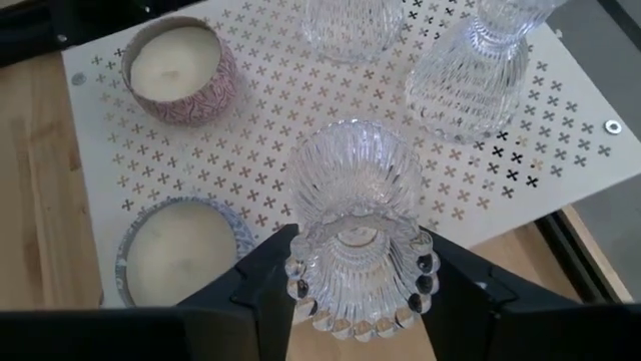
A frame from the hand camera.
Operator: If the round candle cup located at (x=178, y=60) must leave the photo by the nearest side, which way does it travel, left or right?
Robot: Left
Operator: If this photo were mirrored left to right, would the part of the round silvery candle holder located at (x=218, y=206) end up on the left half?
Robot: No
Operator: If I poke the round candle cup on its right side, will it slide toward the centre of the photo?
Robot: No
